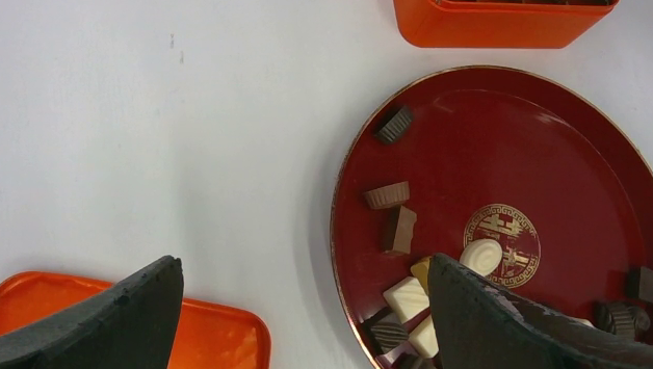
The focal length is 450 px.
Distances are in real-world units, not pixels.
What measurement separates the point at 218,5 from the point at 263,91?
8.5 centimetres

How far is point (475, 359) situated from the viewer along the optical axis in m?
0.105

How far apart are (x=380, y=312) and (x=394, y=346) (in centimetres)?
2.6

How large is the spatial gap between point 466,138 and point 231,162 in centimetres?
20.1

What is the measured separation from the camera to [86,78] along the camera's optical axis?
337 mm

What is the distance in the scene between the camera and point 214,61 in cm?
36.4

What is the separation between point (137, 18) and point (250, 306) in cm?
24.5

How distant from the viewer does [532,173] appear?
1.312 feet

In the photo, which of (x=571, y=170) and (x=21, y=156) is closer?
(x=21, y=156)

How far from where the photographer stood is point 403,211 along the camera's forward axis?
339 mm

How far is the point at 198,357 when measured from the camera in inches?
11.75

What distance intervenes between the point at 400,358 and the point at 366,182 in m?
0.134

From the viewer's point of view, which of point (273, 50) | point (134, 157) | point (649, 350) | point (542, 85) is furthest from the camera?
point (542, 85)

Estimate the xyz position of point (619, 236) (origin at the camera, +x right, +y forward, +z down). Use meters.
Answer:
(0.257, 0.401, 0.046)

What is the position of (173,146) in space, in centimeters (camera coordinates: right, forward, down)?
(-11.7, 33.8, -2.9)

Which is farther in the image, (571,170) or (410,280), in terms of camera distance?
(571,170)

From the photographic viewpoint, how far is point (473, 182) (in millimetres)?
383

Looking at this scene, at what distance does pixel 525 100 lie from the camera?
417mm

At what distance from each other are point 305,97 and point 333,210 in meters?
0.105

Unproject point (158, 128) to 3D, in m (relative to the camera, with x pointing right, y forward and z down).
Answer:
(-0.128, 0.339, -0.043)

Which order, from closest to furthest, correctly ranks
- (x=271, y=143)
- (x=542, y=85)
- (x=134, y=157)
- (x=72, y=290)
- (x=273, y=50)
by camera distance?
1. (x=72, y=290)
2. (x=134, y=157)
3. (x=271, y=143)
4. (x=273, y=50)
5. (x=542, y=85)

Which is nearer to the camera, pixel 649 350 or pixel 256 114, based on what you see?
pixel 649 350

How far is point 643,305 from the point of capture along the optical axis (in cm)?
38.0
